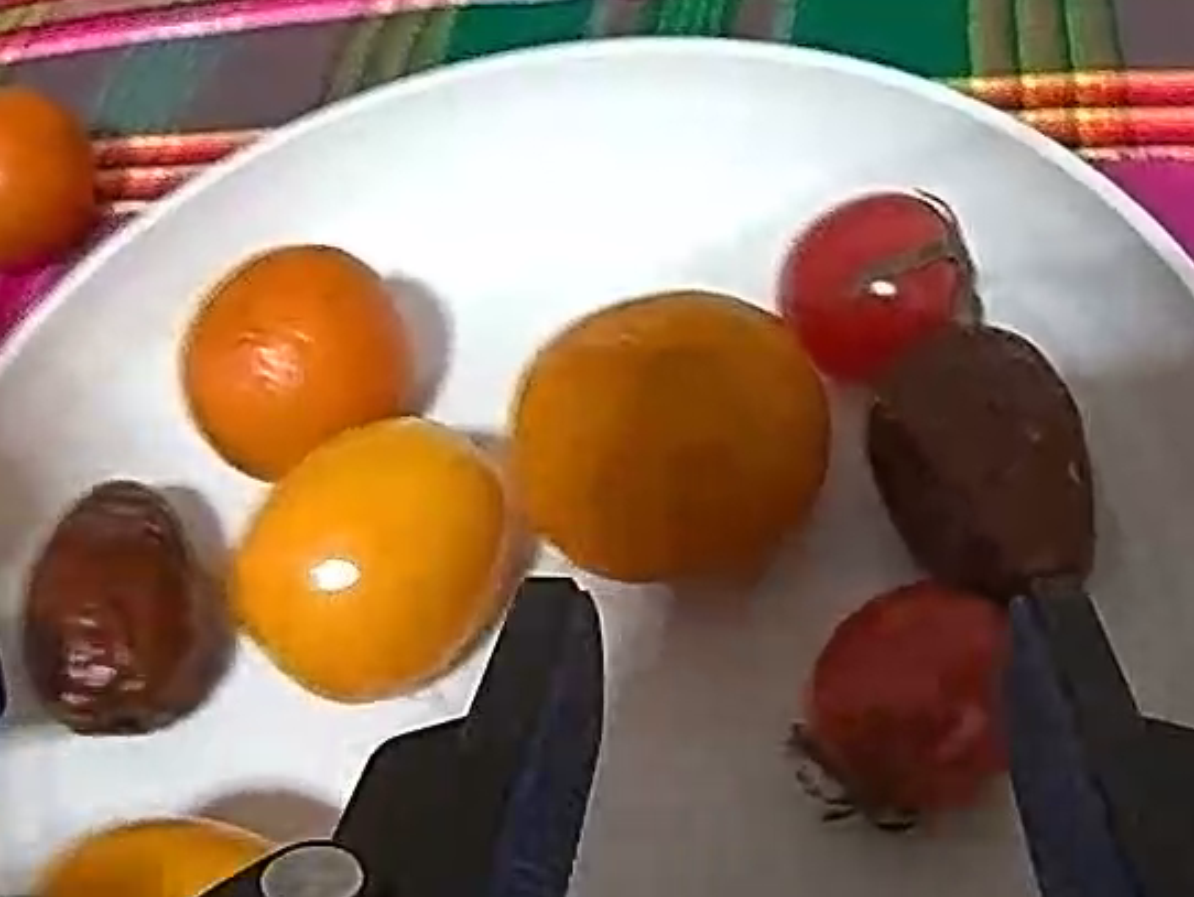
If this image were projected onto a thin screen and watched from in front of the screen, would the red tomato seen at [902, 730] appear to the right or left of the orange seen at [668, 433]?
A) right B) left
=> A
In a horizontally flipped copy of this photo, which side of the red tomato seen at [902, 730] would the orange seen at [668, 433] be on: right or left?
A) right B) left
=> A
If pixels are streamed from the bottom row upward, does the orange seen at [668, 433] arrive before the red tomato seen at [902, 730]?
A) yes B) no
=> B
